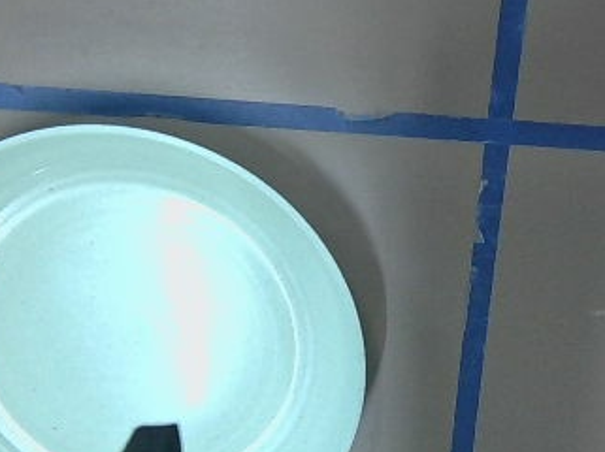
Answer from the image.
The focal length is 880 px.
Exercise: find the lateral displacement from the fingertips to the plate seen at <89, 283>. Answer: Left: 13.6 cm.
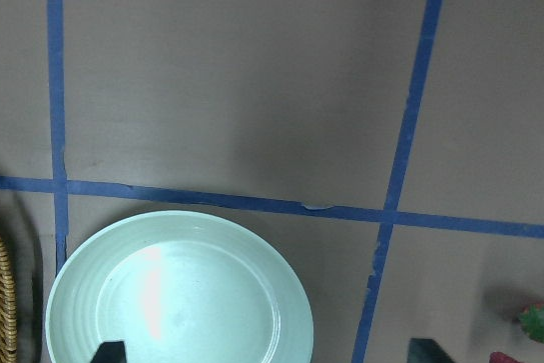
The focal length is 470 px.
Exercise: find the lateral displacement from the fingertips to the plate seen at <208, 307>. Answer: Left: 3.4 cm.
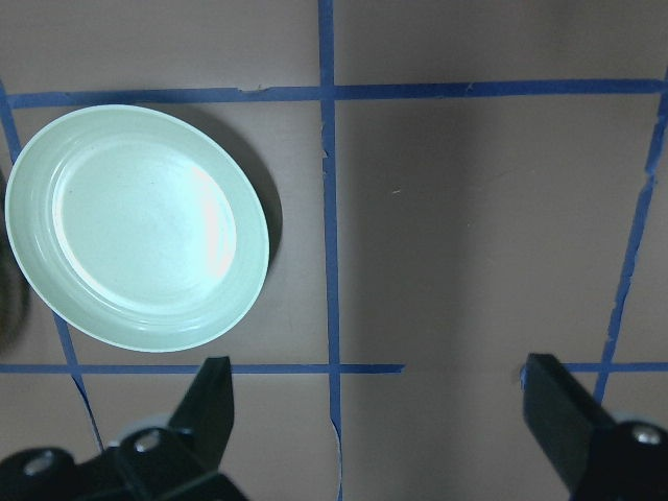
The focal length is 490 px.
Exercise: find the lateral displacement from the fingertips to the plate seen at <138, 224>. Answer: Left: 17.6 cm.
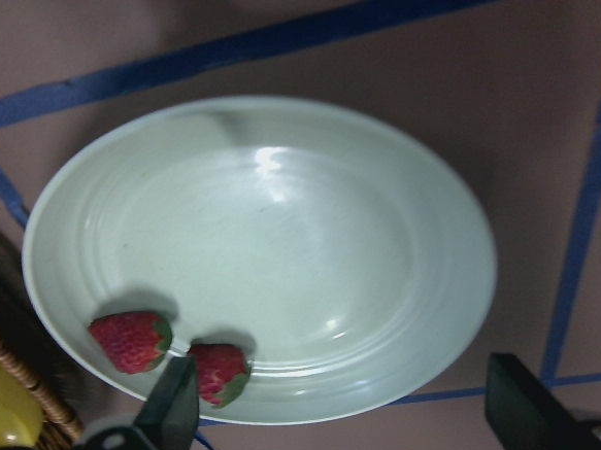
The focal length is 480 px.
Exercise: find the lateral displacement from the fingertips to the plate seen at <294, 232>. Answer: Left: 1.8 cm.
